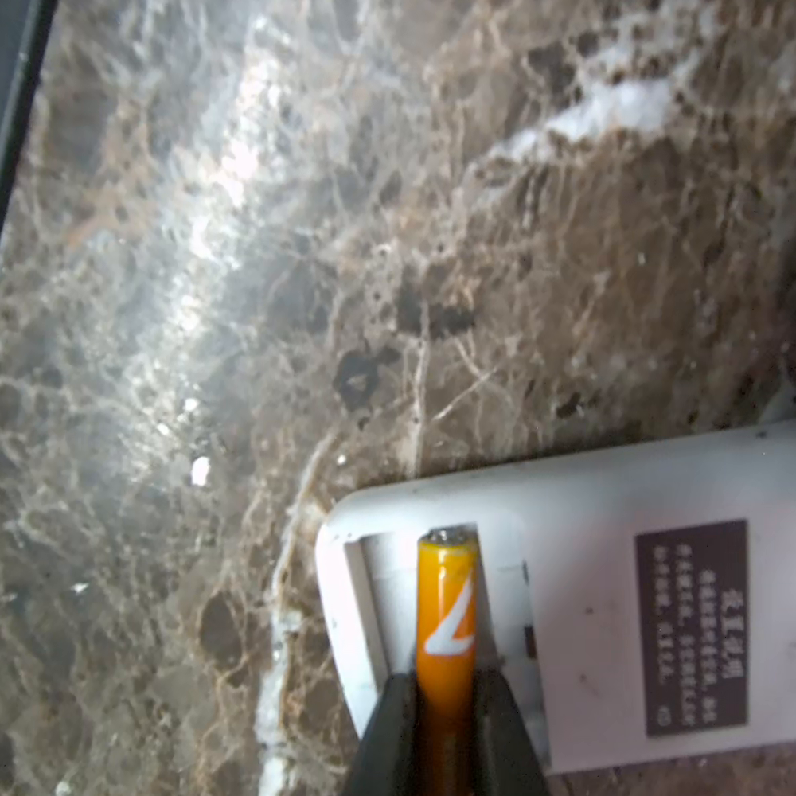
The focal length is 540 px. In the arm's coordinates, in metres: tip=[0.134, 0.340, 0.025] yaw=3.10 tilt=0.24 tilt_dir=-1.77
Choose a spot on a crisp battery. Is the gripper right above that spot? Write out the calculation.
Crisp battery: pixel (446, 630)
Where the gripper would land: (433, 705)
Gap right in the picture ≈ 0.002 m
Gap up in the picture ≈ 0.020 m
Picture right, in the arm's axes = (cos(yaw), sin(yaw)) = (cos(3.10), sin(3.10)) = (-0.999, 0.042)
Picture up, in the arm's axes = (-sin(yaw), cos(yaw)) = (-0.042, -0.999)
Move = gap right * picture right + gap up * picture up = 0.002 * (-0.999, 0.042) + 0.020 * (-0.042, -0.999) = (-0.003, -0.020) m
Goal = tip + move = (0.134, 0.340) + (-0.003, -0.020) = (0.131, 0.320) m
Distance to move = sqrt((-0.003)^2 + (-0.020)^2) = 0.02022 m
Lined up (within 0.02 m)? 0.02022 >= 0.02, so no
